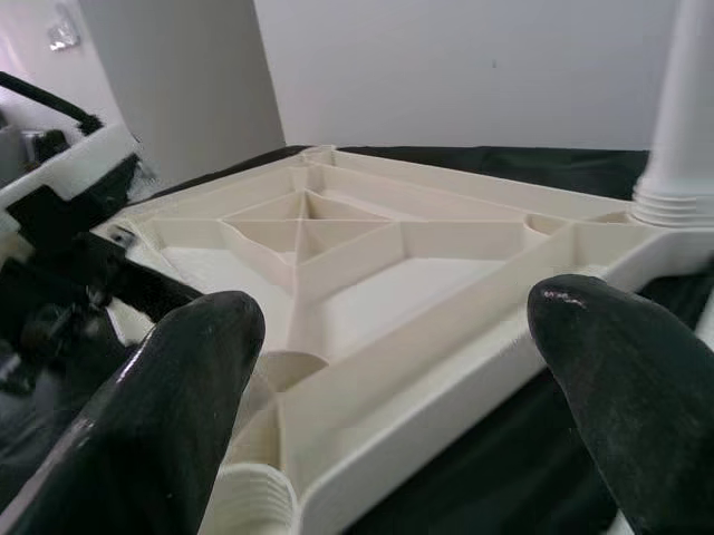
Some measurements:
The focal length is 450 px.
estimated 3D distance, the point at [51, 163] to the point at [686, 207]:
30.5 cm.
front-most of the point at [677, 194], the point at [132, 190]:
The point at [132, 190].
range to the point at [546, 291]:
9.6 cm.
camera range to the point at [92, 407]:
6.0 cm.
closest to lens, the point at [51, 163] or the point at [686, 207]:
The point at [51, 163].
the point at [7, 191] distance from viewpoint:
15.5 cm.
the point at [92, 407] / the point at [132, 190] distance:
13.6 cm.
